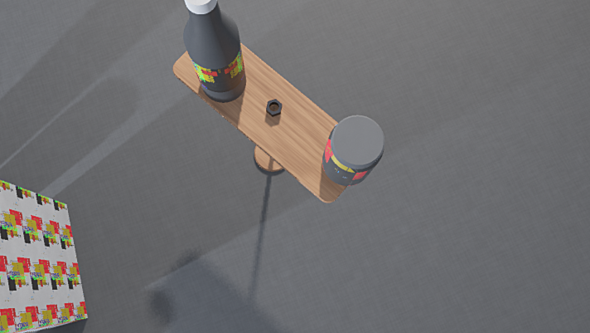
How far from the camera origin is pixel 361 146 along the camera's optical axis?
598mm

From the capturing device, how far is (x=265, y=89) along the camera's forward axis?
726 mm

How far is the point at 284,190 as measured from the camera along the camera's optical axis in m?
0.947

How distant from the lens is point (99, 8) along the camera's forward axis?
3.308 feet

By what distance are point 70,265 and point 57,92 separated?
1.016 feet

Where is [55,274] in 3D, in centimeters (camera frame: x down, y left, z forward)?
(15.8, 35.3, 80.8)

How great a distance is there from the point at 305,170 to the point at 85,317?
0.460 m

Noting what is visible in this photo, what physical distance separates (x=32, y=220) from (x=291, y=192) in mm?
404

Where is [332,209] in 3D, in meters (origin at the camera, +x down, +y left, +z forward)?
(0.074, -0.065, 0.943)

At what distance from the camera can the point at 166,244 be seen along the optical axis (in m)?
0.923

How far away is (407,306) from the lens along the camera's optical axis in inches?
35.93

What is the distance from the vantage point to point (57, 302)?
31.15 inches

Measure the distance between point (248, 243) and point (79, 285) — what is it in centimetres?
28.1

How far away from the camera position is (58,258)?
836 millimetres

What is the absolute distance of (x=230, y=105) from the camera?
0.720 meters

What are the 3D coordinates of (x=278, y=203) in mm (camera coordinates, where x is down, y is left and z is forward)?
(62, 29, 943)

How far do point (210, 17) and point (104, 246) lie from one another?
537 mm

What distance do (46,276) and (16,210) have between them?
0.108 metres
